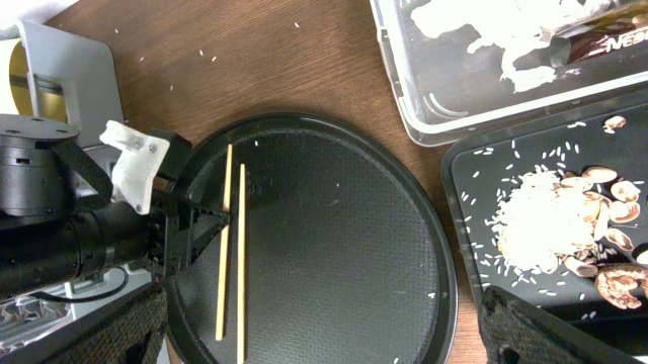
- Estimate the camera's range to the gold-brown wrapper at x=597, y=40. Give it in m. Reply in plain English.
- Maybe 0.243 m.
- The shallow black rectangular tray at x=466, y=201 is how far from point x=466, y=276, in m? Reply in plain English.
- Looks like 0.071 m.
- the shallow black rectangular tray at x=466, y=201 vs point x=198, y=49, which is further away
Reply in plain English.
- Point x=198, y=49 lies farther out.
- Does point x=447, y=17 sit beyond the 0.7 m mark from the camera? Answer yes or no.
- No
- What distance is point x=466, y=276 from the camera at, in m? Reply in plain English.
- Close to 0.309 m.
- what depth is point x=218, y=277 at
Give it in m. Reply in plain English.
- The camera is 0.406 m from point x=218, y=277.
- How far off is point x=579, y=193 from whoever took this picture, in m? Reply in plain English.
- The depth is 0.272 m.
